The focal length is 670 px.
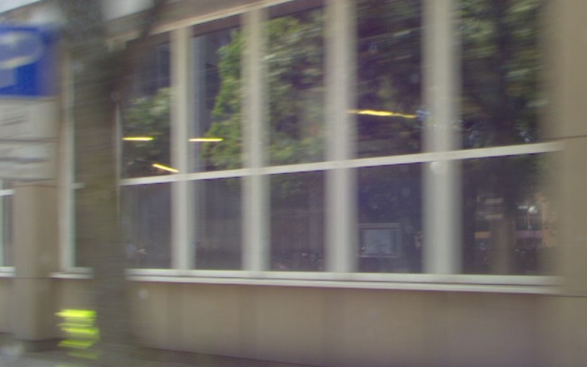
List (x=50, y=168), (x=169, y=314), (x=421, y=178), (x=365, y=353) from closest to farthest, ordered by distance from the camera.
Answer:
1. (x=50, y=168)
2. (x=365, y=353)
3. (x=421, y=178)
4. (x=169, y=314)

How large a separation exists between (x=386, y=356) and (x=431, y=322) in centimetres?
61

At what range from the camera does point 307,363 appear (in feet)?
23.3

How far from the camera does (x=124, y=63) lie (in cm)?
396

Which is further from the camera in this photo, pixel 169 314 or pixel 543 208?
pixel 169 314

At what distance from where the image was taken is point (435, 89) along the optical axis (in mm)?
6612

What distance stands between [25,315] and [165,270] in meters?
2.37

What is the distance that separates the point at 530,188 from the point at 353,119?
211 cm

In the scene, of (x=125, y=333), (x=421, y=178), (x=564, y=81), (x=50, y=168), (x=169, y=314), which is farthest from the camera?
(x=169, y=314)

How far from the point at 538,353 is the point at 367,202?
124 inches

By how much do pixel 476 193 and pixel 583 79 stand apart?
7.69ft

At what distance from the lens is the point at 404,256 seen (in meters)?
7.46

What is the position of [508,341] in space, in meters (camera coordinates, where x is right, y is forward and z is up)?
(1.93, 5.82, -1.36)

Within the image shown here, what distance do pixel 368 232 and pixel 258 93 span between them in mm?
2063

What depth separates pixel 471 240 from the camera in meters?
7.20

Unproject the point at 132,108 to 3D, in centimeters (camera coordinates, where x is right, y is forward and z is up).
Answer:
(-89, 392, 39)

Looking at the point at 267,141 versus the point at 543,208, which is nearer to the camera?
the point at 543,208

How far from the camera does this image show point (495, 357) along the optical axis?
5897 millimetres

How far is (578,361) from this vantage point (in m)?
5.13

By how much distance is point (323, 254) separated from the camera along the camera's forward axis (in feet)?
28.9

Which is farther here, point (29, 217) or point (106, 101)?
point (29, 217)

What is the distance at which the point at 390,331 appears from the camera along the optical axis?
655 cm

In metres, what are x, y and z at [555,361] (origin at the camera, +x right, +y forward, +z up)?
(2.14, 5.24, -1.39)
